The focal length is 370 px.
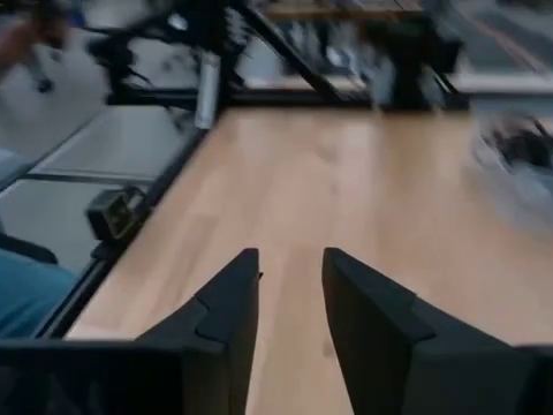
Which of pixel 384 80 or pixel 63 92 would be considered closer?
pixel 384 80

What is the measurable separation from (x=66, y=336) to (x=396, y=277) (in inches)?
12.77

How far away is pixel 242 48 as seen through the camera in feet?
2.36

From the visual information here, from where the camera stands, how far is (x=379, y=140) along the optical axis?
0.62 meters

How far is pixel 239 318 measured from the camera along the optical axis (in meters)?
0.07

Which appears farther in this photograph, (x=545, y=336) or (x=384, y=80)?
(x=384, y=80)

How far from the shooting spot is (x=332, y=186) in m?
0.52

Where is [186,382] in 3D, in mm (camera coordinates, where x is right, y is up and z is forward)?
(-10, -19, 39)

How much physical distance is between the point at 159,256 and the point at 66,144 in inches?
84.94

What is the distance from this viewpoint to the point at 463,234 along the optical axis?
1.399ft

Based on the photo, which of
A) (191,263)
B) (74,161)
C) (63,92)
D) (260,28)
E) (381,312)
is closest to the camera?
(381,312)

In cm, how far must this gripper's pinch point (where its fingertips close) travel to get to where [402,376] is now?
5.0

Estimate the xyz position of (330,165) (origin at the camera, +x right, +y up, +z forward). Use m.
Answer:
(0.079, 0.063, 0.567)

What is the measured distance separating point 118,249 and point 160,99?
42.6 centimetres

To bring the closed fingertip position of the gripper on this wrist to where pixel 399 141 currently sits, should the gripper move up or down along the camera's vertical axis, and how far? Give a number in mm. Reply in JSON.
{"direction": "up", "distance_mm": 126}

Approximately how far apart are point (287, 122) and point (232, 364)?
2.162 ft

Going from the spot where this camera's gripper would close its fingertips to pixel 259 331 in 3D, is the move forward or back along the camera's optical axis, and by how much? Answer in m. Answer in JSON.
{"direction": "forward", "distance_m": 0.228}

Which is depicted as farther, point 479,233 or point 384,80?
point 384,80

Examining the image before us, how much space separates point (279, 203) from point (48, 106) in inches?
116.22

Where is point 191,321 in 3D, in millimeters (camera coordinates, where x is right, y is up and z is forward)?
(-15, -20, 65)

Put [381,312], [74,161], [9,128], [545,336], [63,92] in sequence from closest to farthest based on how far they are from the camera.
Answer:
[381,312] → [545,336] → [74,161] → [9,128] → [63,92]

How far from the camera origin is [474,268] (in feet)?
1.27

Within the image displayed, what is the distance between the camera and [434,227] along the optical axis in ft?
1.44

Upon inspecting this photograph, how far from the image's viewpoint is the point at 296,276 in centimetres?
39.0

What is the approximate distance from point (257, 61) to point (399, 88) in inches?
10.82

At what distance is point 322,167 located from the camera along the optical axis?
1.842 ft

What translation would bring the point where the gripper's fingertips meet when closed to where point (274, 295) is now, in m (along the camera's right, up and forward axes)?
(-0.007, -0.068, 0.261)
